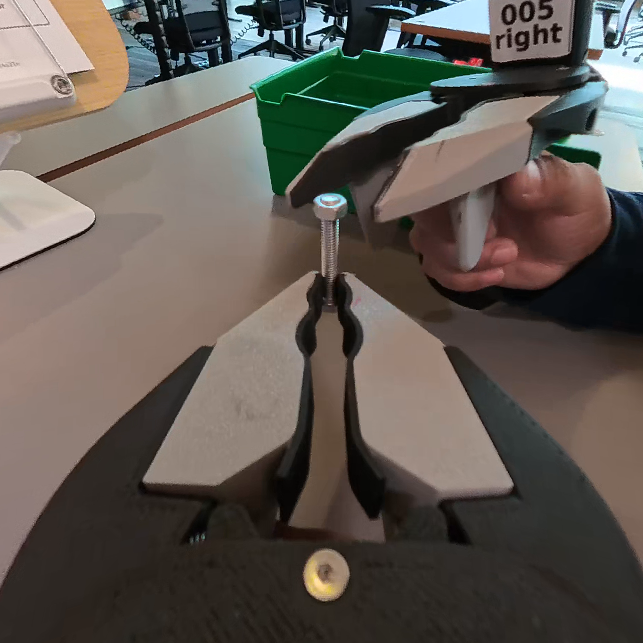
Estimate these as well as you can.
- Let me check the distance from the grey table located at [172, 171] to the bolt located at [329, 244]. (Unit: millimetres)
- Roughly 369 millimetres.
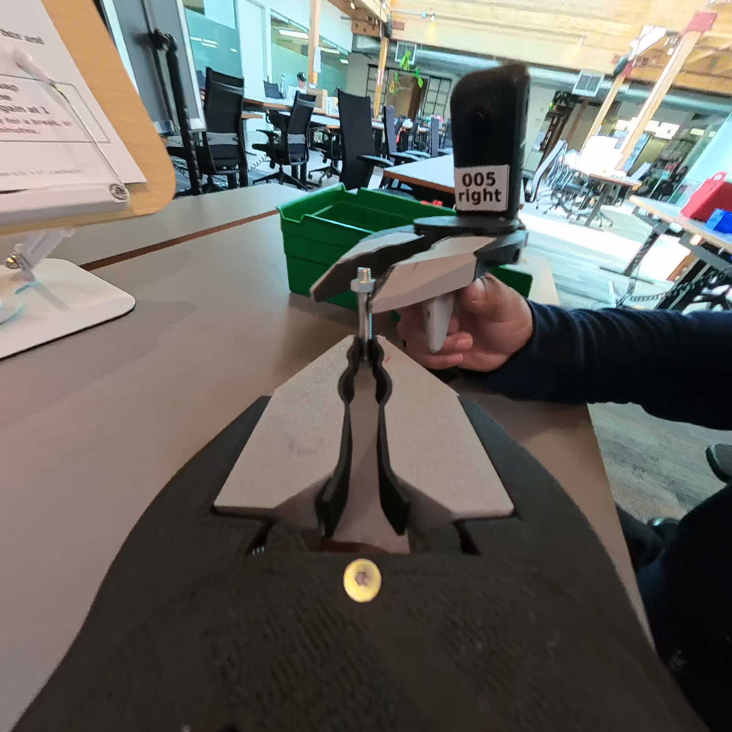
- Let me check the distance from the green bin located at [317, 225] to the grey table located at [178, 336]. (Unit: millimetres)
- Roughly 182 millimetres.
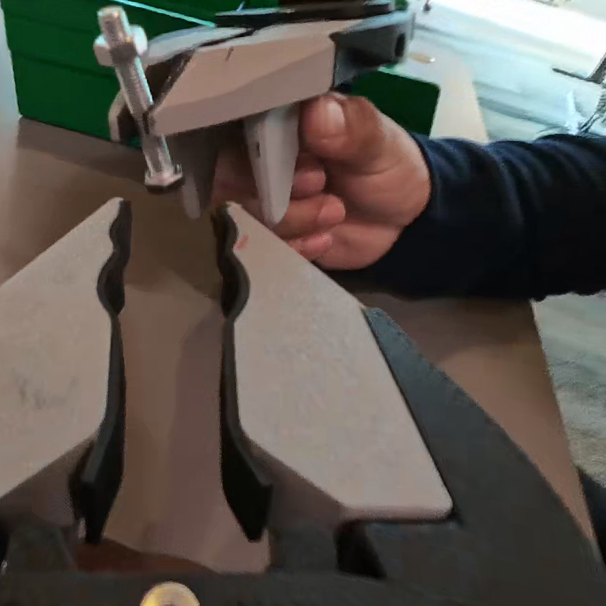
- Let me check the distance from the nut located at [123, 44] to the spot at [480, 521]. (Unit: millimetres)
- Roughly 103 millimetres.
